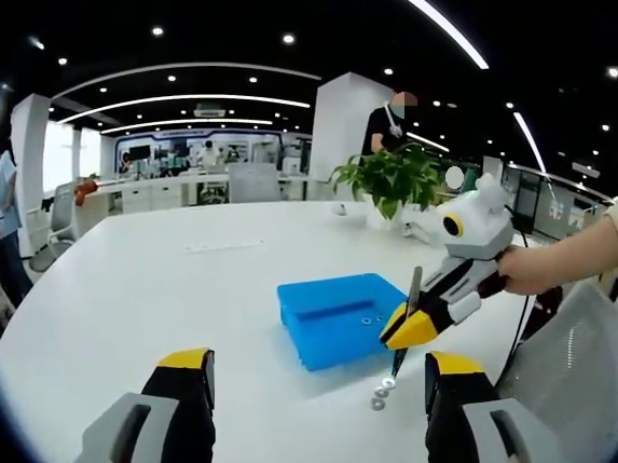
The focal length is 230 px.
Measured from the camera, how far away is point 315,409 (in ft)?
0.565

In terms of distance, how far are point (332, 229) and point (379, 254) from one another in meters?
0.228

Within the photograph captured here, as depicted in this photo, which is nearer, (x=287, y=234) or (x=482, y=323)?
(x=482, y=323)

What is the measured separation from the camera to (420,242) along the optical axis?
2.335ft

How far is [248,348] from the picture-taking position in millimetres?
249

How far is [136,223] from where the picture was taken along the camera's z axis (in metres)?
0.689

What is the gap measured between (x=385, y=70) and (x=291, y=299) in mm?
3418

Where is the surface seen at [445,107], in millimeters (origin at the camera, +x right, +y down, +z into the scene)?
(2420, -2300, 3126)

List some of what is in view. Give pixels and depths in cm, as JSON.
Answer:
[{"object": "tweezers", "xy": [408, 313], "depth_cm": 19.4}, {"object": "potted plant", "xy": [390, 178], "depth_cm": 64.6}, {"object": "container", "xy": [331, 317], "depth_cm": 31.6}]

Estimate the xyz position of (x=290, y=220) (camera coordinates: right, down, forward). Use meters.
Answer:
(-0.068, -0.040, 0.841)

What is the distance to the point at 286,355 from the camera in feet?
0.799

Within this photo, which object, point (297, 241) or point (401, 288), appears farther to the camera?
point (297, 241)

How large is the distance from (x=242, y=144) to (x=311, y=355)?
5174 mm

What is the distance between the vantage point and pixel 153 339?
227mm

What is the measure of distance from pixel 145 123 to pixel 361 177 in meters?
5.641

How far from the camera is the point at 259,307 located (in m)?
0.334

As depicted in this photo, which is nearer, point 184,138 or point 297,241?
point 297,241

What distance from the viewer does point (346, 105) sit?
2.728 m
